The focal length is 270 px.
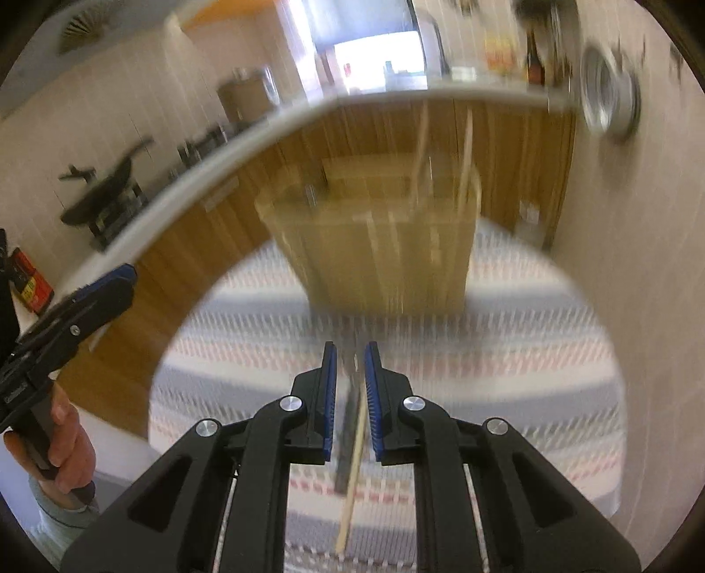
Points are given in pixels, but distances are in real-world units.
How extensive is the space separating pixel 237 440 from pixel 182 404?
30.4 cm

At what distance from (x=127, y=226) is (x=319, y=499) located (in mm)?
736

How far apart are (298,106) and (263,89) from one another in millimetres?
200

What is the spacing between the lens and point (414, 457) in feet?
0.21

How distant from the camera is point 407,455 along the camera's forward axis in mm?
64

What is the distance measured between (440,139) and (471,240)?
40.59 inches

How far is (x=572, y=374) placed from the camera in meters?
0.20

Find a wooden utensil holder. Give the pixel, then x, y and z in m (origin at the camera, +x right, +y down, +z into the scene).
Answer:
(379,247), at (0.022, -0.032, 0.214)

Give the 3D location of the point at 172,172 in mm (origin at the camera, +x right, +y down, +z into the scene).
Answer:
(-535, -343, 627)

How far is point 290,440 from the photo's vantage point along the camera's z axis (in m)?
0.07

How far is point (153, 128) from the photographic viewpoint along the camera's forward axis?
796mm

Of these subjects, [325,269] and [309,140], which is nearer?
[325,269]

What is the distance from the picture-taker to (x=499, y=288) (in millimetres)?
287

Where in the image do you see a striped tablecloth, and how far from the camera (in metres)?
(506, 352), 0.238 metres

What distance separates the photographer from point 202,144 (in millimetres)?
802

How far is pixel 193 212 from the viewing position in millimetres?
601

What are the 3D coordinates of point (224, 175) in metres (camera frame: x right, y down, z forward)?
(-0.358, -0.314, 0.657)

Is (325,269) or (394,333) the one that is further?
(394,333)

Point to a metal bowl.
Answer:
(608, 101)

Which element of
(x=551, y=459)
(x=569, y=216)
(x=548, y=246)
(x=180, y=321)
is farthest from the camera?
(x=548, y=246)

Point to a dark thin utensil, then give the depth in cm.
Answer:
[350,410], 24.1 cm
